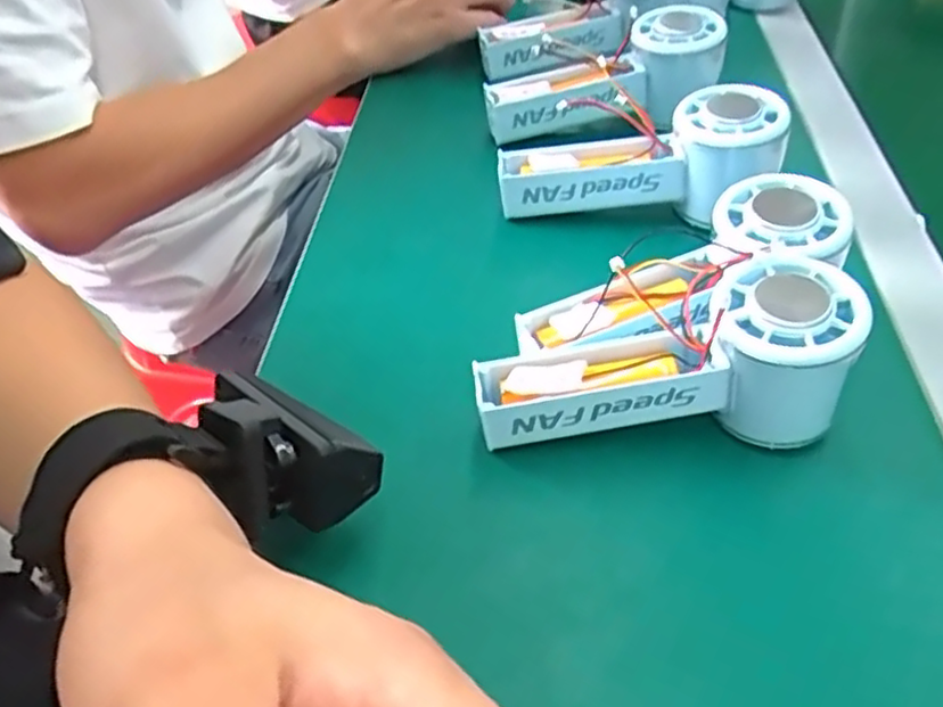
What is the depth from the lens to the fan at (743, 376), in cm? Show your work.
Opposite edges: (472, 363), (856, 361)
True size across the line of sight ≈ 15.4 cm
Size in the image = √((856 - 472)² + (363 - 361)²) = 384 px
Focal length ≈ 760 px
Distance from the camera = focal length · true size / size in the image = 760 · 15.4 / 384 = 30.5 cm
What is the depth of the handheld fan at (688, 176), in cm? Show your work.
Opposite edges: (504, 217), (790, 130)
True size across the line of sight ≈ 16.0 cm
Size in the image = √((790 - 504)² + (217 - 130)²) = 299 px
Distance from the camera = focal length · true size / size in the image = 760 · 16.0 / 299 = 40.7 cm
